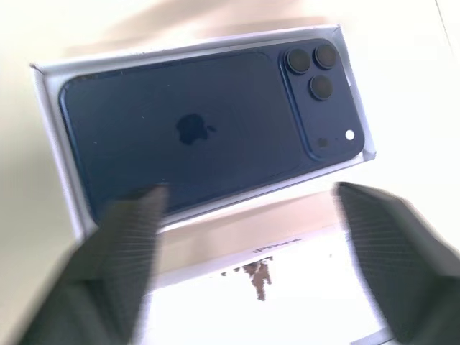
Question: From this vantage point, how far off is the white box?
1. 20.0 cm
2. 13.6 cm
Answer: 2. 13.6 cm

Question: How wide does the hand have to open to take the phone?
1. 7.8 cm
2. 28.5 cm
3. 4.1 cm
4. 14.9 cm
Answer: 1. 7.8 cm

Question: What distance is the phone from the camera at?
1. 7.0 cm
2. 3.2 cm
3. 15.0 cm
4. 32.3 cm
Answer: 3. 15.0 cm

